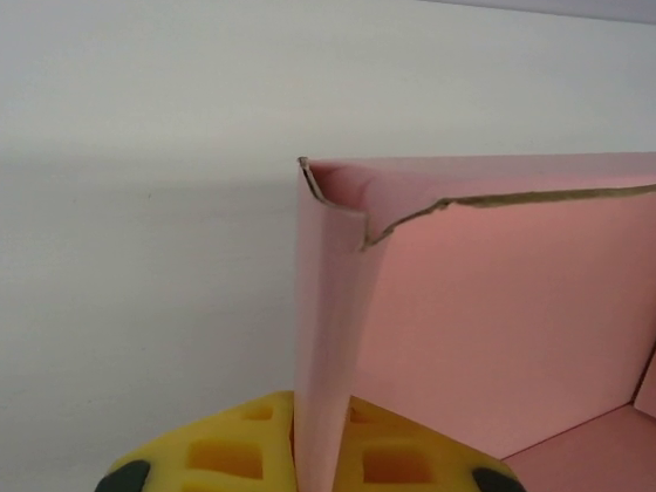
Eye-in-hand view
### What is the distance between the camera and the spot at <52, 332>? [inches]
8.6

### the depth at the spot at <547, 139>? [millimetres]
398

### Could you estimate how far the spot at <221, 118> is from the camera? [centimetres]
32.5

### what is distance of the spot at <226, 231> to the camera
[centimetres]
27.3

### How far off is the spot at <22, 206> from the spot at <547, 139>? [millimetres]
395

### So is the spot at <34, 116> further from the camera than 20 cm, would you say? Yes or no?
yes

